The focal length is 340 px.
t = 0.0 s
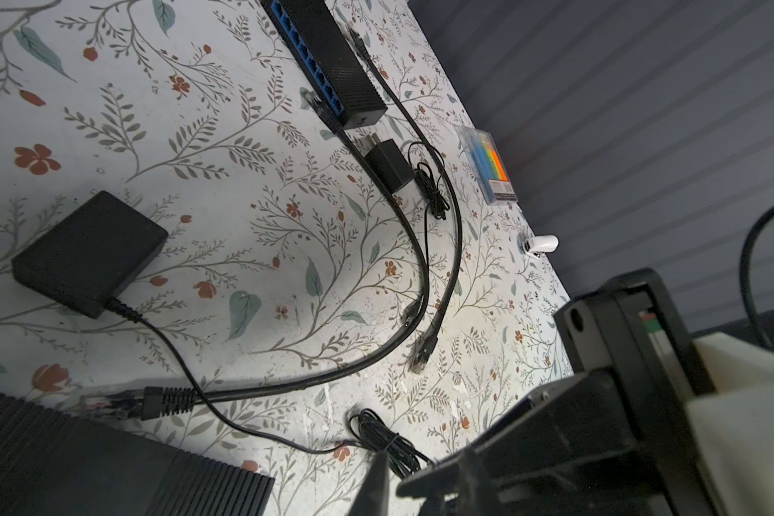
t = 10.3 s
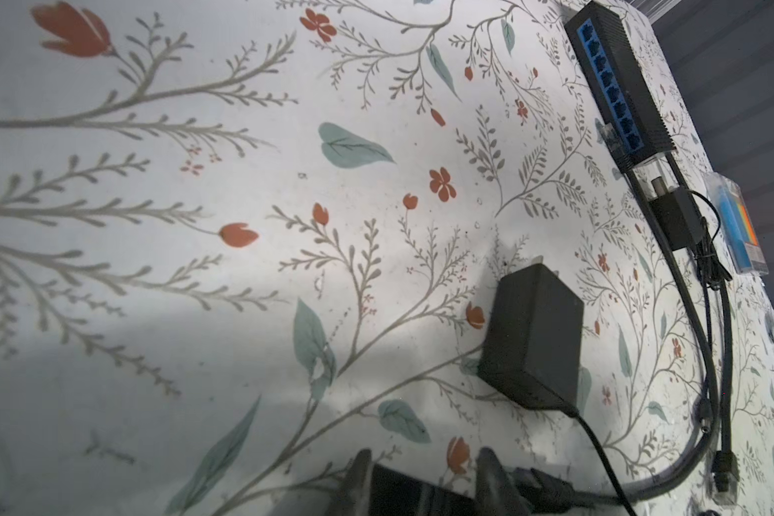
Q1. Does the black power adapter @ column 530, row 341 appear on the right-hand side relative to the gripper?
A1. Yes

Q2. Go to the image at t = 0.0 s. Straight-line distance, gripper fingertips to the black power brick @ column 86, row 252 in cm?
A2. 19 cm

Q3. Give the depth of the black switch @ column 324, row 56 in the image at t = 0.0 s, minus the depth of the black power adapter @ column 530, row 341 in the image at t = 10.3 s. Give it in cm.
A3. 22 cm

